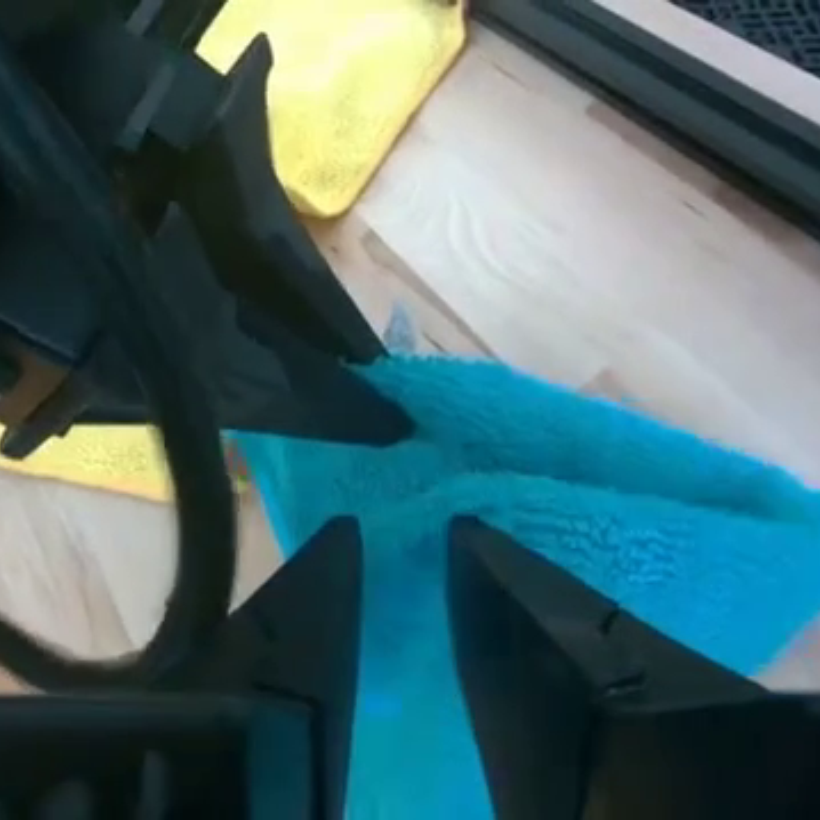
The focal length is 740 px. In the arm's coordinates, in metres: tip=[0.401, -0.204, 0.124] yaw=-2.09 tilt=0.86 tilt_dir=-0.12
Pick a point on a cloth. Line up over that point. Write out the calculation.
Cloth: at (722, 549)
Where the gripper would land: (552, 642)
Error right in the image ≈ 0.047 m
Error up in the image ≈ 0.009 m
Image right, in the arm's axes = (cos(yaw), sin(yaw)) = (cos(-2.09), sin(-2.09)) = (-0.496, -0.868)
Image up, in the arm's axes = (-sin(yaw), cos(yaw)) = (0.868, -0.496)
Move = error right × image right + error up × image up = 0.047 × (-0.496, -0.868) + 0.009 × (0.868, -0.496) = (-0.015, -0.045) m
Target = tip + move = (0.401, -0.204) + (-0.015, -0.045) = (0.386, -0.249) m
Length of the move = √((-0.015)² + (-0.045)²) = 0.047 m
Lined up before the move (within 0.02 m)? 0.047 ≥ 0.02, so no
